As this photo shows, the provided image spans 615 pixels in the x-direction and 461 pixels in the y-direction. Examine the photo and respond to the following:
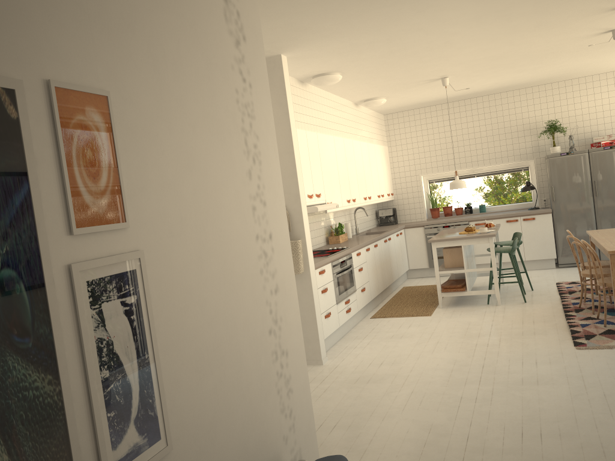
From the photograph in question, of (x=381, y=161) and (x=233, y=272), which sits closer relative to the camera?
(x=233, y=272)

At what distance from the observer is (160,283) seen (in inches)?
47.5

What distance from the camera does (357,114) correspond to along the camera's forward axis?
797 centimetres

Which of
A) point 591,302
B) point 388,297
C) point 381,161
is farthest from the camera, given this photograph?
point 381,161

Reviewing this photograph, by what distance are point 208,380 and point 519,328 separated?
184 inches

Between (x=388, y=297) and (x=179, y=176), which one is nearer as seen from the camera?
(x=179, y=176)

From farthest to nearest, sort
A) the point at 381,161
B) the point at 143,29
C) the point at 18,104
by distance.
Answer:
1. the point at 381,161
2. the point at 143,29
3. the point at 18,104

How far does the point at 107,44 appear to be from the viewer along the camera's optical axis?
3.71 feet

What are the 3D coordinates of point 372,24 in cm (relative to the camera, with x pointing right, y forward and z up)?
(53, 437, 165)

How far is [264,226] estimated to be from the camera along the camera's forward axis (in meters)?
1.71

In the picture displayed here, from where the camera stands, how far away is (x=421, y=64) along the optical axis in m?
6.01

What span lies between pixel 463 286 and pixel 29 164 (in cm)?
626

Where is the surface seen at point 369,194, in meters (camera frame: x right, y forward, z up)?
(0.93, 8.09, 0.48)

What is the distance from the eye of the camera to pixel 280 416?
1674mm

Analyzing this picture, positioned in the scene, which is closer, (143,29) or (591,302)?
(143,29)

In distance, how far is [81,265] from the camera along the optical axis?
39.1 inches

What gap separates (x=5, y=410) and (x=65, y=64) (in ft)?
2.06

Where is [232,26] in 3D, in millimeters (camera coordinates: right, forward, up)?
(-234, 1650, 620)

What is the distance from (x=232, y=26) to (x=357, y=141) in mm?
6277

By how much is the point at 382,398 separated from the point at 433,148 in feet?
20.1

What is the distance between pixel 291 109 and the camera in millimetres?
4942

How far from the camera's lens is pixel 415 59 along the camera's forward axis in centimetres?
572

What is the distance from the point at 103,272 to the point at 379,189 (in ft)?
25.8
